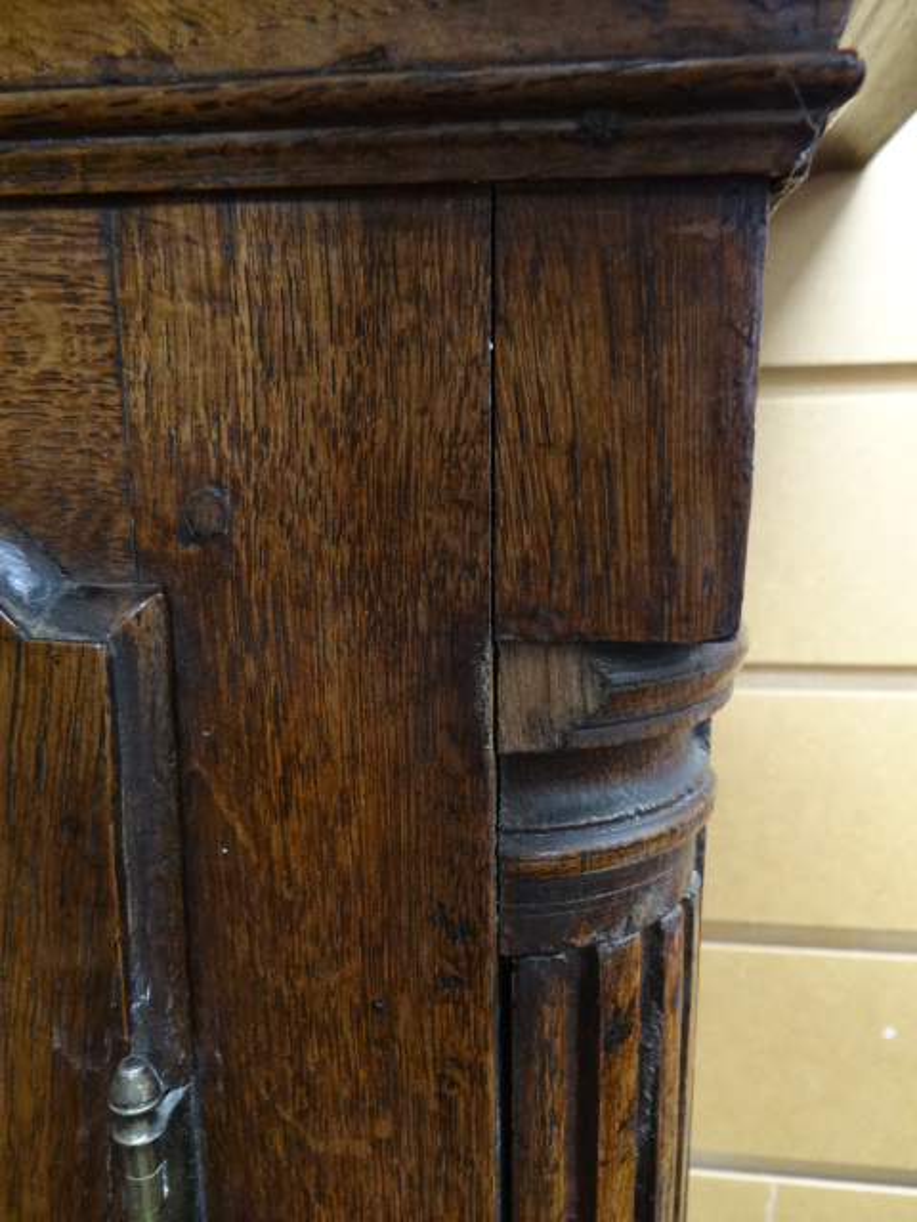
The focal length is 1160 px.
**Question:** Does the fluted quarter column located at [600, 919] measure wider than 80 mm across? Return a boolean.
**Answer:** False

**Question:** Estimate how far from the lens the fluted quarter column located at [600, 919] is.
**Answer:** About 263 mm

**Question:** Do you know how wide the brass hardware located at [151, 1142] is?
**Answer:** About 15 mm

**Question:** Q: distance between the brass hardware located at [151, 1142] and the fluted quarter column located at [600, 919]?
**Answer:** About 111 mm

